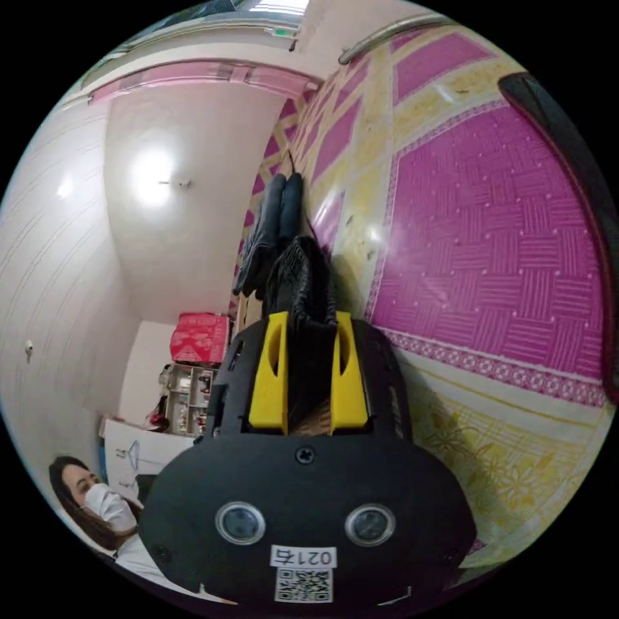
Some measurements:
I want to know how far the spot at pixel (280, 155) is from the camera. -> 135.3 centimeters
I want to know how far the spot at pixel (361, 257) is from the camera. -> 18.9 centimeters
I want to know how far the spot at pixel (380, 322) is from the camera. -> 15.4 centimeters
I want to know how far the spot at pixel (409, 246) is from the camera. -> 12.9 centimeters
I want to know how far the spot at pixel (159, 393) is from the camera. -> 253.0 centimeters
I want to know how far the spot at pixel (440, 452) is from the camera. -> 7.8 centimeters
